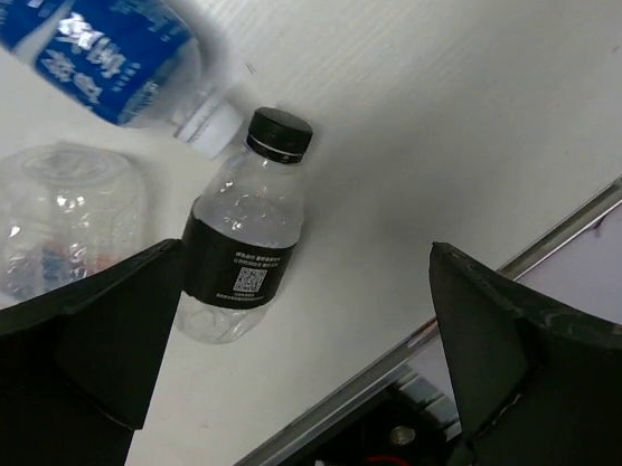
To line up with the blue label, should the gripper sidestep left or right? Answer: Left
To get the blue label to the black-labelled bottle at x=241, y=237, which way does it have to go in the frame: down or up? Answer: Down
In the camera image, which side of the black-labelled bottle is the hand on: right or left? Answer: Right
